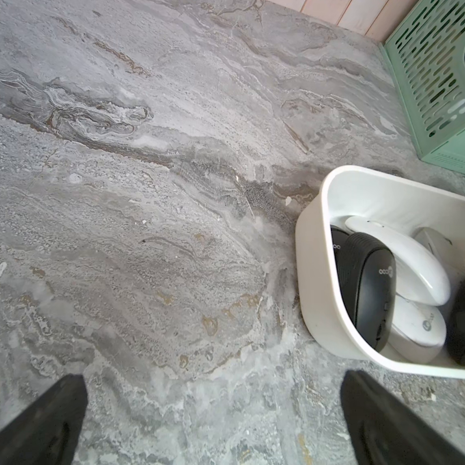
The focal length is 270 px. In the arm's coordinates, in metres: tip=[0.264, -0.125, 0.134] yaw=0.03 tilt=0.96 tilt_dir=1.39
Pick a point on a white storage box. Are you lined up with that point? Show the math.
White storage box: at (306, 247)
Where the gripper would land if lowered vertically: (166, 376)
Gap right in the picture: about 0.112 m
Gap up in the picture: about 0.095 m
Picture right, in the arm's axes = (cos(yaw), sin(yaw)) = (cos(0.03), sin(0.03)) = (1.000, 0.030)
Picture up, in the arm's axes = (-sin(yaw), cos(yaw)) = (-0.030, 1.000)
Move = gap right * picture right + gap up * picture up = 0.112 * (1.000, 0.030) + 0.095 * (-0.030, 1.000) = (0.109, 0.098) m
New position = tip + move = (0.264, -0.125) + (0.109, 0.098) = (0.373, -0.027) m
Length of the move = sqrt(0.109^2 + 0.098^2) = 0.147 m
Lined up (within 0.02 m)? 0.147 >= 0.02, so no
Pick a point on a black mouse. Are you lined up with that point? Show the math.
Black mouse: at (370, 290)
Where the gripper would land if lowered vertically: (166, 376)
Gap right in the picture: about 0.146 m
Gap up in the picture: about 0.055 m
Picture right, in the arm's axes = (cos(yaw), sin(yaw)) = (cos(0.03), sin(0.03)) = (1.000, 0.030)
Picture up, in the arm's axes = (-sin(yaw), cos(yaw)) = (-0.030, 1.000)
Move = gap right * picture right + gap up * picture up = 0.146 * (1.000, 0.030) + 0.055 * (-0.030, 1.000) = (0.144, 0.059) m
New position = tip + move = (0.264, -0.125) + (0.144, 0.059) = (0.408, -0.066) m
Length of the move = sqrt(0.144^2 + 0.059^2) = 0.156 m
Lined up (within 0.02 m)? 0.156 >= 0.02, so no
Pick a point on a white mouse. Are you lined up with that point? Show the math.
White mouse: at (412, 260)
Where the gripper would land if lowered vertically: (166, 376)
Gap right in the picture: about 0.207 m
Gap up in the picture: about 0.085 m
Picture right, in the arm's axes = (cos(yaw), sin(yaw)) = (cos(0.03), sin(0.03)) = (1.000, 0.030)
Picture up, in the arm's axes = (-sin(yaw), cos(yaw)) = (-0.030, 1.000)
Move = gap right * picture right + gap up * picture up = 0.207 * (1.000, 0.030) + 0.085 * (-0.030, 1.000) = (0.204, 0.091) m
New position = tip + move = (0.264, -0.125) + (0.204, 0.091) = (0.468, -0.034) m
Length of the move = sqrt(0.204^2 + 0.091^2) = 0.223 m
Lined up (within 0.02 m)? 0.223 >= 0.02, so no
